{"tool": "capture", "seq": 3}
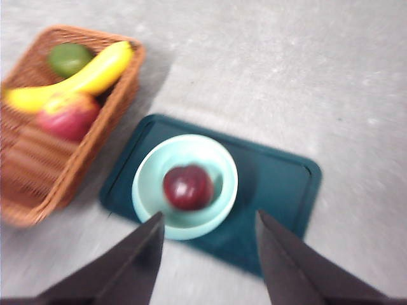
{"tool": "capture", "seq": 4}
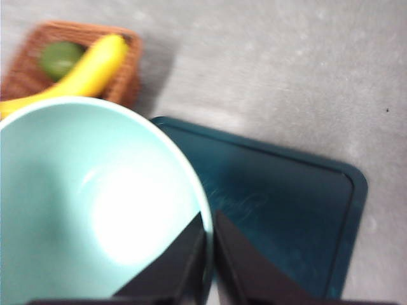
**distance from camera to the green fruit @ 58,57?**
379 mm

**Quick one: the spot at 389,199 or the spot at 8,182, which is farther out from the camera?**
the spot at 389,199

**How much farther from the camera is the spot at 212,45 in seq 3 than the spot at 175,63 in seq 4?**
74 mm

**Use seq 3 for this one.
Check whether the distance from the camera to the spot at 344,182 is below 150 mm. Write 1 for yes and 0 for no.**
0

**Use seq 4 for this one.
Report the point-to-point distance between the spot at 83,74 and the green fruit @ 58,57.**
62 mm

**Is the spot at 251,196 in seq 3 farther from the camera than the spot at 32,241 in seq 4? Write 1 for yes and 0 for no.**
1

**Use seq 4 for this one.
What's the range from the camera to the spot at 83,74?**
350 mm

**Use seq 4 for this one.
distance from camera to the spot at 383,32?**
342 mm

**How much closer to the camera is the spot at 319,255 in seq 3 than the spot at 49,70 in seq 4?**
300 mm

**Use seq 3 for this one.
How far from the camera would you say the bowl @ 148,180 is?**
350 mm

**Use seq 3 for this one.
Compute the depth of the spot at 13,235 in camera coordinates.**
390 mm

